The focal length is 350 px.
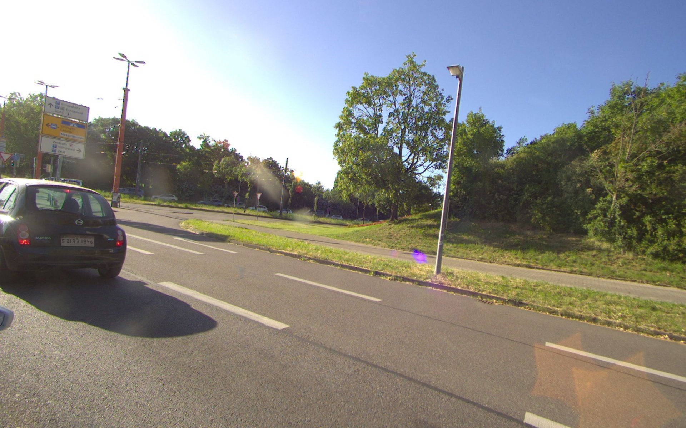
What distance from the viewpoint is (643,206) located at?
15.6 meters

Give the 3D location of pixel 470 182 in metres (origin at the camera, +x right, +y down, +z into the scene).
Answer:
(7.97, -2.51, 22.29)

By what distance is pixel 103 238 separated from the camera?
5723 millimetres

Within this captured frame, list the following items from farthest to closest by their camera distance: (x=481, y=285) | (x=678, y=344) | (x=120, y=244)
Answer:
(x=481, y=285) → (x=678, y=344) → (x=120, y=244)

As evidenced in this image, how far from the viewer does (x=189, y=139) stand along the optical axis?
76.4m

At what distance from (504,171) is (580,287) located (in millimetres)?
12114

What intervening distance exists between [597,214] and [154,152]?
69534 millimetres

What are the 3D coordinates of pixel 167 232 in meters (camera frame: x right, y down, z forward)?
(-8.05, 0.37, 16.01)

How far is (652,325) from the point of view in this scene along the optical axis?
7.38 metres

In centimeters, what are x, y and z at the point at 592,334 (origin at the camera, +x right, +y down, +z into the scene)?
(474, 204, 673)

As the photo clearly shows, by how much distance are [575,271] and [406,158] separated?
1534 cm

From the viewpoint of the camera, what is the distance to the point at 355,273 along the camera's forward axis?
35.2 feet

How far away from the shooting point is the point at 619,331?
731 centimetres

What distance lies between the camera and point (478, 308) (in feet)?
25.9

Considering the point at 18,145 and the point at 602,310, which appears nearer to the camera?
the point at 602,310

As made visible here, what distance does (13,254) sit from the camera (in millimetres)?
4851

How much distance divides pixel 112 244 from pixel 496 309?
7842mm

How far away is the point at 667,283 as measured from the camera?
40.9ft

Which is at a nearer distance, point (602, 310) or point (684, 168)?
point (602, 310)

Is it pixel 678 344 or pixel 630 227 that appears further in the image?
pixel 630 227

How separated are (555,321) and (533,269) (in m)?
7.90

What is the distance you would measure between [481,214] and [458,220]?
1475 mm

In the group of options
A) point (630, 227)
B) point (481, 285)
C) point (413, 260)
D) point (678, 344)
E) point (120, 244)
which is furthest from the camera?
point (630, 227)
